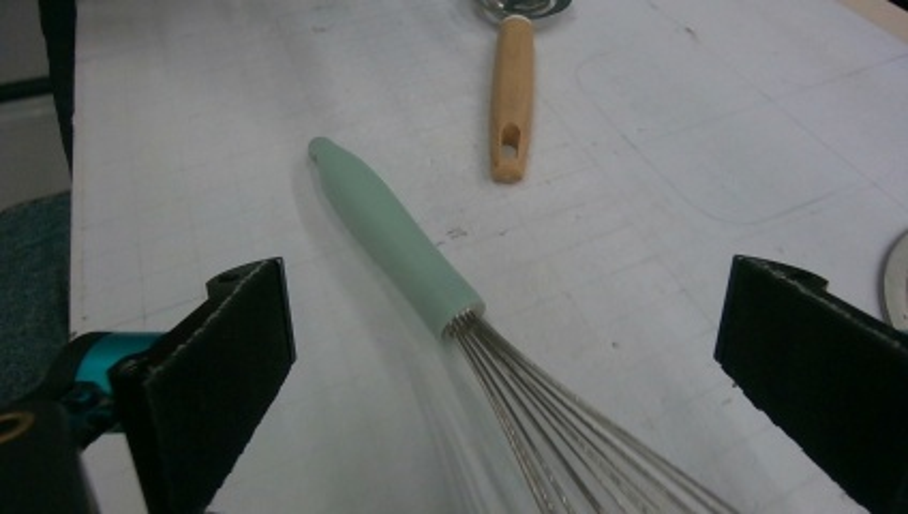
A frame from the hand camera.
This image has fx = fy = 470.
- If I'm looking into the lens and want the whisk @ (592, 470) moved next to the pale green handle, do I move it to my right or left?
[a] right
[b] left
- a
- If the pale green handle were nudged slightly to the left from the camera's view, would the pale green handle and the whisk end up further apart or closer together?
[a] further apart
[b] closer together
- a
